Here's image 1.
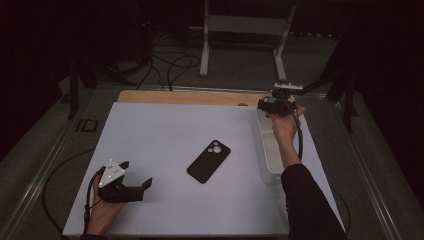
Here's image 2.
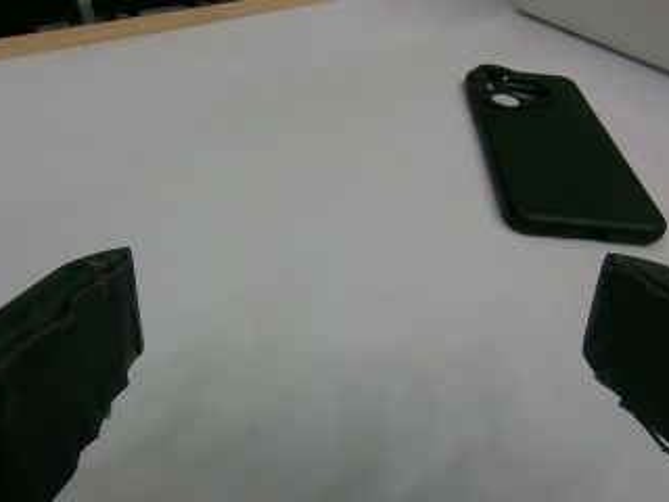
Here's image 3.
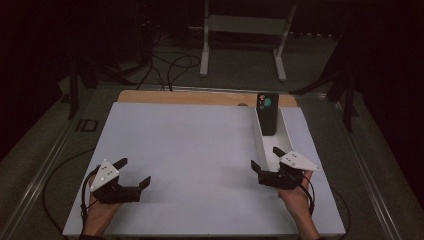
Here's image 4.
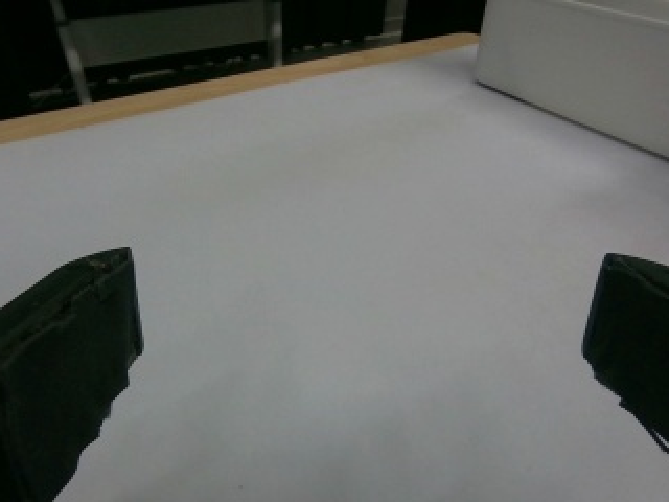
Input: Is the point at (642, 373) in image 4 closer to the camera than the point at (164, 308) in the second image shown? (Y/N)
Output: Y.
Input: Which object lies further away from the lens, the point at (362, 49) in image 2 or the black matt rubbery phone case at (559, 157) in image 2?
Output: The point at (362, 49) in image 2.
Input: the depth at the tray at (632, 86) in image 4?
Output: 0.370 metres.
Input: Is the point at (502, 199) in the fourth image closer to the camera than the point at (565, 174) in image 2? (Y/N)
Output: N.
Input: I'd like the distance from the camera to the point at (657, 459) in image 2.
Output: 0.151 metres.
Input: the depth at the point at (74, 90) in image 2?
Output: 0.283 metres.
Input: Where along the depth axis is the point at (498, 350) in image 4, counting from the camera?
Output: 0.217 metres.
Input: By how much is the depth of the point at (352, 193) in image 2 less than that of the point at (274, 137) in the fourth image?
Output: 0.135 metres.
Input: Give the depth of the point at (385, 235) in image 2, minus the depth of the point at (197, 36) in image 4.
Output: -1.404 metres.
